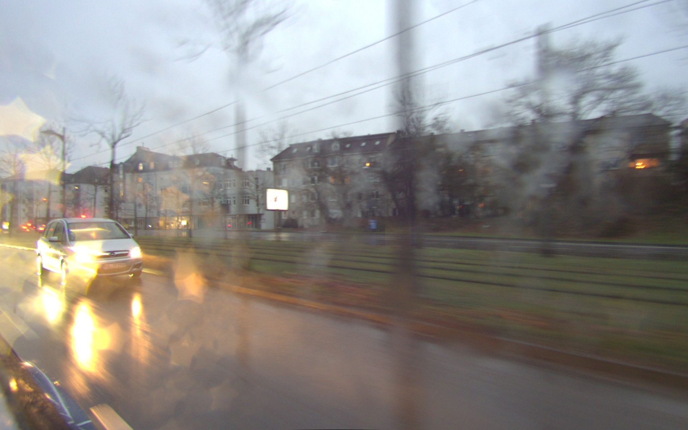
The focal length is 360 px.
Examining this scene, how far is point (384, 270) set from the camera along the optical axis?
9677mm

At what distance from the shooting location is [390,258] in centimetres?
1288

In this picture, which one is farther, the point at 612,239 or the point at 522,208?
the point at 522,208

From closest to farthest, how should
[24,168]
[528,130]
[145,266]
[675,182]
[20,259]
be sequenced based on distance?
[145,266] < [20,259] < [675,182] < [528,130] < [24,168]

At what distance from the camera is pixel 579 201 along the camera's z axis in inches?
955

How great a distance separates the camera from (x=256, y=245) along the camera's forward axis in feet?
68.9

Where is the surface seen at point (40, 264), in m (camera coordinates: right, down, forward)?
(-8.49, 1.40, 10.17)

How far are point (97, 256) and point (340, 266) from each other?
645cm

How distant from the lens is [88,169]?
42.3 m

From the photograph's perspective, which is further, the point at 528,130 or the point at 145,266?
the point at 528,130

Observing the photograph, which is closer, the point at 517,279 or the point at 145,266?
the point at 517,279

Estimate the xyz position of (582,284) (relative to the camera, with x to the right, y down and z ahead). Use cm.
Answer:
(492, 138, 722)

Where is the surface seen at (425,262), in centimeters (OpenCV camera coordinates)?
(279, 151, 1144)

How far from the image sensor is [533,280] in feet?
25.7

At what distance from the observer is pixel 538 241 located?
21705 millimetres

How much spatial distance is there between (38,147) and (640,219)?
118 ft

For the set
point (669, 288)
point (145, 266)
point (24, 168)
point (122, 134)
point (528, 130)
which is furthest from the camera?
point (24, 168)

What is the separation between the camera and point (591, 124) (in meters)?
26.6

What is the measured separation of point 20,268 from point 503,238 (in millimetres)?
24508

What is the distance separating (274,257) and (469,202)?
26054 mm

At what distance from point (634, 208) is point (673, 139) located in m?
4.23

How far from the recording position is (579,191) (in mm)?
24257

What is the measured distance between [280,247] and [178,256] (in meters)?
5.95
